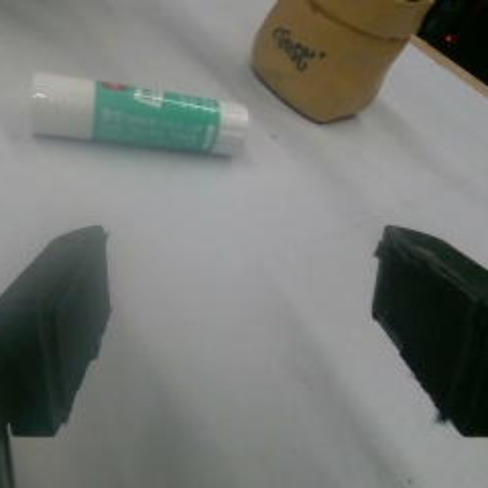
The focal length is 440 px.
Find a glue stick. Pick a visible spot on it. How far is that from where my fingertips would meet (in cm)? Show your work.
Where the fingertips would meet: at (241, 277), depth ~ 11.2 cm
Glue stick: at (82, 108), depth ~ 18.5 cm
Forward = object depth - fingertip depth = 18.5 - 11.2 = 7.3 cm
Right of the fingertips ~ -6.1 cm
Down from the fingertips ~ -6.6 cm
Total distance = sqrt(forward**2 + right**2 + down**2) = sqrt(7.3**2 + (-6.1)**2 + (-6.6)**2) = 11.6 cm
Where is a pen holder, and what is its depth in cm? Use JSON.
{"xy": [328, 45], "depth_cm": 24.0}
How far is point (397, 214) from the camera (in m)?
0.235
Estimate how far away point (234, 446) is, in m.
0.133
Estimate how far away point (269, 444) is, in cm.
13.6
